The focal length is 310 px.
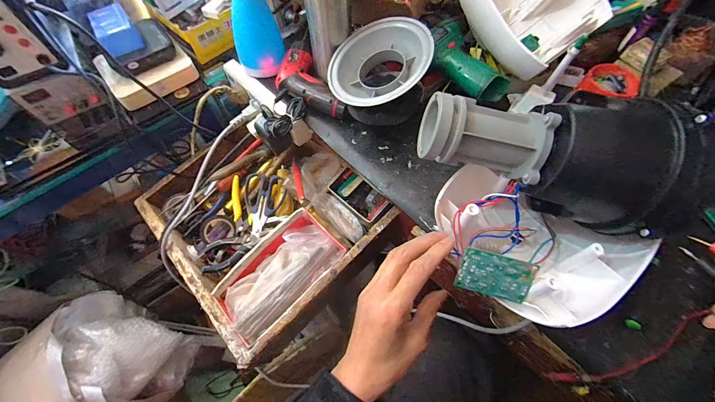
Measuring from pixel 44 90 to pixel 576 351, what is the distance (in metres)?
0.855

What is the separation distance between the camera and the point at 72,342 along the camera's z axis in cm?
58.8

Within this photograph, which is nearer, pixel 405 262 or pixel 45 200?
pixel 405 262

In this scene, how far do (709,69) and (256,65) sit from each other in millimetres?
742

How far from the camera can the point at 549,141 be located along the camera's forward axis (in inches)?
11.30

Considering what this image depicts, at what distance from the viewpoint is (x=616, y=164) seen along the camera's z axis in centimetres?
28.1

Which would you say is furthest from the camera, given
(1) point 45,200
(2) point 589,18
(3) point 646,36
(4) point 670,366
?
(1) point 45,200

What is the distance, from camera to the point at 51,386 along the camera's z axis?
534mm

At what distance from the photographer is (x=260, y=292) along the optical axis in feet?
1.626

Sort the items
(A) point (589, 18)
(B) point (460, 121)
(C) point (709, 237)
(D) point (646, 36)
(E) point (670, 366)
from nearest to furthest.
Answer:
1. (B) point (460, 121)
2. (E) point (670, 366)
3. (C) point (709, 237)
4. (A) point (589, 18)
5. (D) point (646, 36)

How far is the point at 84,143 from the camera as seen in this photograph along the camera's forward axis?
0.575m

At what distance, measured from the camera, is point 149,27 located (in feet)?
1.829

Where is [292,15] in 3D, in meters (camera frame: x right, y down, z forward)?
(-0.130, -0.367, 0.607)

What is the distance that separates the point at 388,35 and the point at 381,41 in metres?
0.015

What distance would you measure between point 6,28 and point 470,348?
2.711 feet

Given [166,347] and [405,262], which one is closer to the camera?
[405,262]

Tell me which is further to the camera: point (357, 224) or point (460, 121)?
point (357, 224)

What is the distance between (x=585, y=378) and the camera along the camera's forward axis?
1.167 ft

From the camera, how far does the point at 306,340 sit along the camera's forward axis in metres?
0.771

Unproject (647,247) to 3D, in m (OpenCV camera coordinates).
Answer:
(0.289, 0.047, 0.306)

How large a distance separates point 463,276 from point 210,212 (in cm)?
49.0

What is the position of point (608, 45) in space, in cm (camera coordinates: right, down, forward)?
(43.0, -26.7, 52.6)

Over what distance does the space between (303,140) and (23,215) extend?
0.576 m
